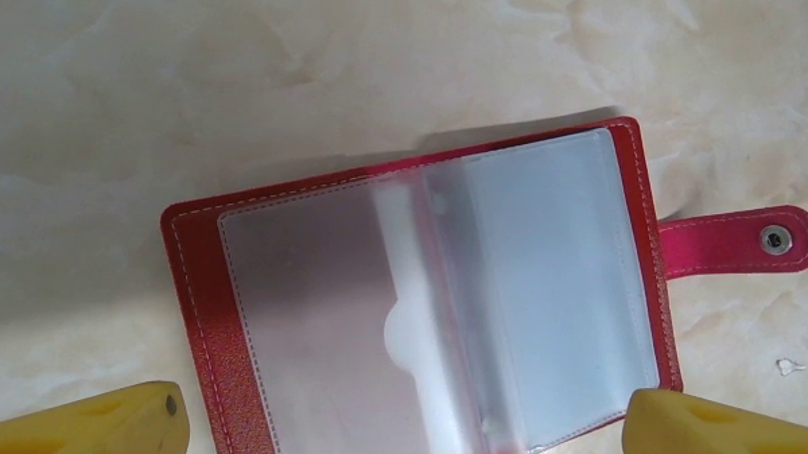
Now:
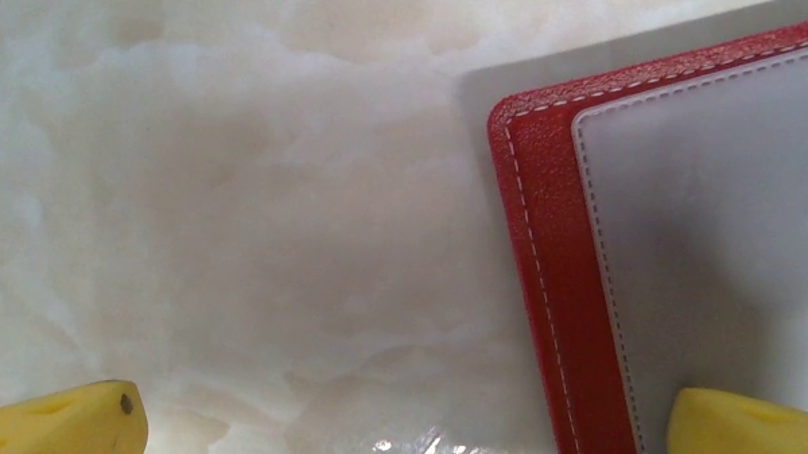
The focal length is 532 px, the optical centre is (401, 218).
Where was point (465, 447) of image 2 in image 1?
hidden
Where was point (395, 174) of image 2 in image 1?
[72, 259]
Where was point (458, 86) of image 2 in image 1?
[119, 203]
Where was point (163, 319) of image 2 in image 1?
out of view
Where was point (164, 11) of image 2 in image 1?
out of view
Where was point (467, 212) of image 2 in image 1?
[125, 284]
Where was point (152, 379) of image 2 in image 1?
out of view
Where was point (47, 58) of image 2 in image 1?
out of view
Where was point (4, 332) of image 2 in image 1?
out of view
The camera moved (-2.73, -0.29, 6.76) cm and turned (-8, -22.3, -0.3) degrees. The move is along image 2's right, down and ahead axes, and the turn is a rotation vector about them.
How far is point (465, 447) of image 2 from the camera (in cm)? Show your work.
Match in image 1: hidden, so can't triangulate
Depth by eye ~ 10.3 cm
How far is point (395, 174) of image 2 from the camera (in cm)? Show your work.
Match in image 1: (72, 259)
Lens distortion: small
Without the rotation = (72, 259) rotated by (8, 22.3, 0.3) degrees = (313, 182)
Parallax in x = 313 - 395 = -82 px
Pixels from centre = 313 - 401 = -88 px
Depth = (focal length * move right - pixels from centre * move ahead) / parallax = (532 * (-2.73) - (-88) * 6.76) / (-82) = (-1452.36 - (-594.88)) / (-82) = -857.48 / (-82) = 10.5 cm
